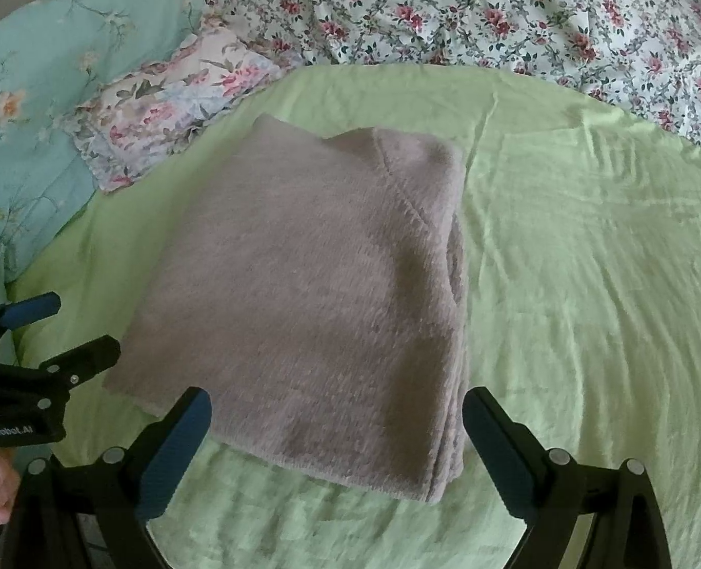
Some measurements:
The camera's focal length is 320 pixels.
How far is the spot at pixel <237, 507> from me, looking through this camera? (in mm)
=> Roughly 143 mm from the viewpoint.
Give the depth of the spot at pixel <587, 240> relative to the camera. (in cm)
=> It's 22.3 cm away.
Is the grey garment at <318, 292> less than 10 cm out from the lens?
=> No
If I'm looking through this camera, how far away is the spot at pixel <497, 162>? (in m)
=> I'd say 0.292 m.
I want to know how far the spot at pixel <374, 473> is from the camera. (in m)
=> Around 0.124 m.
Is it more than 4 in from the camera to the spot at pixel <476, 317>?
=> Yes
